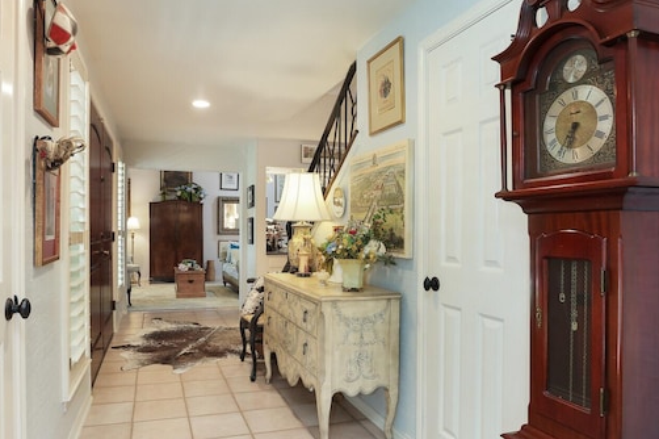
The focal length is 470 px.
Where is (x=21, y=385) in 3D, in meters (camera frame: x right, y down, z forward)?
(-1.04, 0.56, 1.51)

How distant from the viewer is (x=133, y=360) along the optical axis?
4067mm

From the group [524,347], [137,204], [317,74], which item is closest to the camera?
[524,347]

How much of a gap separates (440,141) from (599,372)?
132 centimetres

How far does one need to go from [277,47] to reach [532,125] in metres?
2.15

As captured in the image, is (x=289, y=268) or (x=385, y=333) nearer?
(x=385, y=333)

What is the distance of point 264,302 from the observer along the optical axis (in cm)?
365

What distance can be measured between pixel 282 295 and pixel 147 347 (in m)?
2.22

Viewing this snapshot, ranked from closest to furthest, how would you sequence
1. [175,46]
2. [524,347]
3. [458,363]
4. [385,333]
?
[524,347] → [458,363] → [385,333] → [175,46]

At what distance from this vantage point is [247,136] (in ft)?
19.6

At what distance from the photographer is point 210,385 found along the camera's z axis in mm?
3481

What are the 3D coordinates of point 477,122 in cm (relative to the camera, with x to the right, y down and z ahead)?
(63, -41, 206)

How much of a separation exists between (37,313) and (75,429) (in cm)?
113

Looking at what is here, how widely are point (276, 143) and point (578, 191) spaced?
5.10 m

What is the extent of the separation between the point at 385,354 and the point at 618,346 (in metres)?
1.48

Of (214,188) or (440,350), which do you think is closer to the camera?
(440,350)

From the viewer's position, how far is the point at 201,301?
24.1 feet

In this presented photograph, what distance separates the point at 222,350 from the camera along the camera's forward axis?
451cm

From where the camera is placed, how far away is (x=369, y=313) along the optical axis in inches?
99.1

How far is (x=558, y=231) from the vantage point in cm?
141

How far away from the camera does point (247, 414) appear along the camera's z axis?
2947 mm

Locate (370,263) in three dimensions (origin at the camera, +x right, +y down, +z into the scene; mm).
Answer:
(225, 246, 2620)

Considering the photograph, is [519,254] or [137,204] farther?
[137,204]
